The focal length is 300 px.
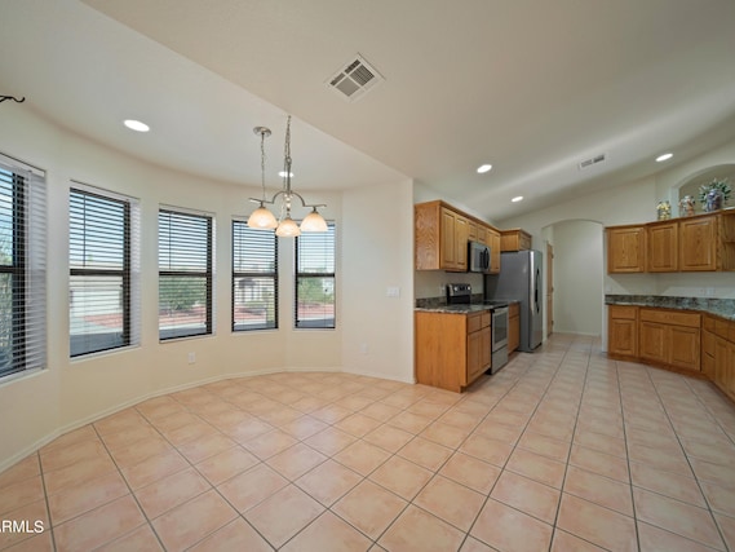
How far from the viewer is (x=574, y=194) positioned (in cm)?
560

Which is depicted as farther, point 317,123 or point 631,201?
point 631,201

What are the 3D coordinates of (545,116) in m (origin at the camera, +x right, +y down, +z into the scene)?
(1.62, -1.45, 2.76)

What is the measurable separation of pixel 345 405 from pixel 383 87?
2.92 meters

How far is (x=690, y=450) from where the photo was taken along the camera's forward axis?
93.2 inches

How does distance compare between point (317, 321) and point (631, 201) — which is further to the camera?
point (631, 201)

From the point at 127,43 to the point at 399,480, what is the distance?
10.1 feet

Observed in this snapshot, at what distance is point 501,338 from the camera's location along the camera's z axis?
459 cm

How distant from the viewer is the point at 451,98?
7.65 feet

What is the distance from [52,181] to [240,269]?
6.47ft

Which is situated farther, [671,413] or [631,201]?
[631,201]

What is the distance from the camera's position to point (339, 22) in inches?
62.9

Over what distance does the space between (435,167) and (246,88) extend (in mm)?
2293

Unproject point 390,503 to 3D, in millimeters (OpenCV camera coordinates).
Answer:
(134, 1363, 1803)

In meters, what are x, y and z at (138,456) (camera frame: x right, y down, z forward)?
(-1.74, 1.37, 2.25)

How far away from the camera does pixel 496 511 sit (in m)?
1.75

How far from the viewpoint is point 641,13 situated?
1811 mm

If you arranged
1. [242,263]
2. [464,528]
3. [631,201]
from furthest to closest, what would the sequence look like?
[631,201], [242,263], [464,528]

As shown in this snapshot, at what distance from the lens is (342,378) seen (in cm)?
405

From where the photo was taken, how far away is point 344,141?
2779 mm

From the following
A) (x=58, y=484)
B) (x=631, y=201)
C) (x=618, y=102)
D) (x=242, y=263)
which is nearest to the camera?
(x=58, y=484)

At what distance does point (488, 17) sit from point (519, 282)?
4.68 m

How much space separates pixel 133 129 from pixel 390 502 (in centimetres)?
346
